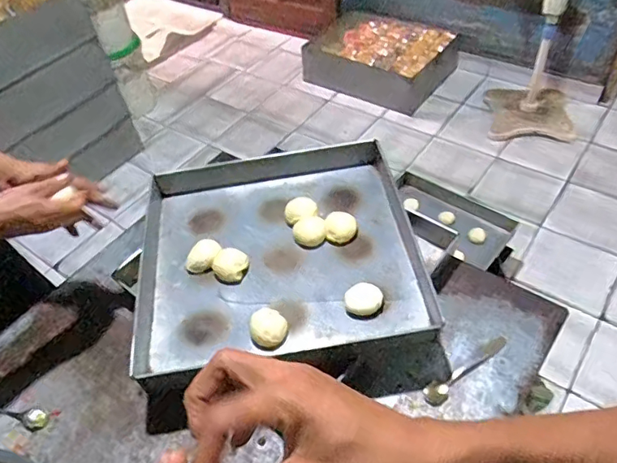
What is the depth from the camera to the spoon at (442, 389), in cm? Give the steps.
Opposite edges: (426, 402), (506, 338)
Physical span across the view ≈ 15.7 cm
Apparent span = √((506 - 426)² + (402 - 338)²) = 102 px
Focal length ≈ 510 px
Depth = focal length × physical span / apparent span = 510 × 15.7 / 102 = 78.5 cm
